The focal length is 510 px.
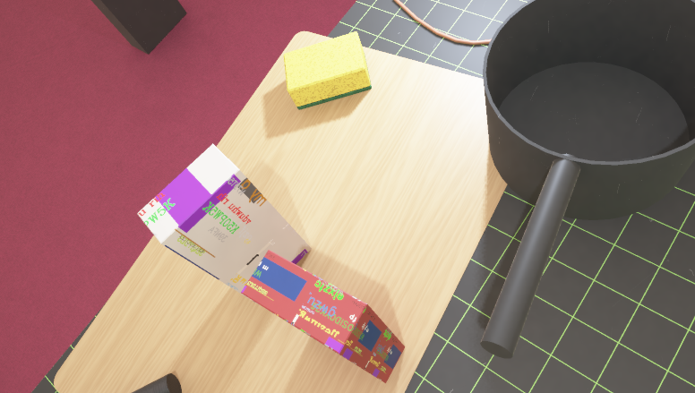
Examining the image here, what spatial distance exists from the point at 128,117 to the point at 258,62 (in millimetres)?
556

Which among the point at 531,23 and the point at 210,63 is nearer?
the point at 531,23

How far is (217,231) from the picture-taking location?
43.4 cm

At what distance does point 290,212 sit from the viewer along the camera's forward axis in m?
0.59

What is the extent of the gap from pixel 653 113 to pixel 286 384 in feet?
1.51

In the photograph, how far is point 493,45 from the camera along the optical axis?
484mm

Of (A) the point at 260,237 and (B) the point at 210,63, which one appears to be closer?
(A) the point at 260,237

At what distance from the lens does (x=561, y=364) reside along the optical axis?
451mm

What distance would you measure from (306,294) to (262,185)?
274 millimetres

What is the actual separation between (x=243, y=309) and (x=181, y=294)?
8.1cm

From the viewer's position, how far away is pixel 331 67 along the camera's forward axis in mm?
617

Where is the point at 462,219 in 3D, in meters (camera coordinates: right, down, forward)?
(0.119, 0.024, 0.533)

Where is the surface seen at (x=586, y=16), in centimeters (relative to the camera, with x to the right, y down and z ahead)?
(24.1, -18.2, 51.7)

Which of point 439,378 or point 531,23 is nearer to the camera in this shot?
point 439,378

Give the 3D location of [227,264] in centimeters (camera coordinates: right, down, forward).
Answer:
(-11.1, 6.2, 47.1)

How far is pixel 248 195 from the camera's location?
0.43 metres

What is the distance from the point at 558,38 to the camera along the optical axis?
54.2 centimetres

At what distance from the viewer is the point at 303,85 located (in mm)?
617

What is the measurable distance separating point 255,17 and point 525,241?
1.91 m

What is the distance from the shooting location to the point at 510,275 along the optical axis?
1.199 ft

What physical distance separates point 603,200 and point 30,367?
69.49 inches
